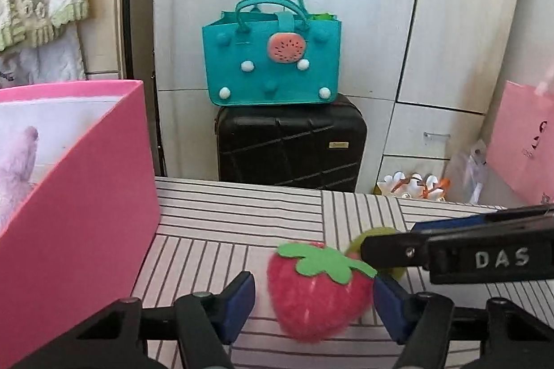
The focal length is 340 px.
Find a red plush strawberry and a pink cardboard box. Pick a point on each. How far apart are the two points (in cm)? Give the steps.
Red plush strawberry: at (320, 289), depth ≈ 17.2 cm
Pink cardboard box: at (71, 251), depth ≈ 11.6 cm
Difference in the image plane ≈ 11.1 cm
Depth difference = 17.2 − 11.6 = 5.6 cm
Total distance = √(difference in the image plane² + depth difference²) = √(11.1² + 5.6²) = 12.4 cm
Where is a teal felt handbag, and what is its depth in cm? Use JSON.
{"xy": [280, 57], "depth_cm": 64.0}
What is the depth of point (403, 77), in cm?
90.3
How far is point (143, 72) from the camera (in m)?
0.998
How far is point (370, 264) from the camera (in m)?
0.186
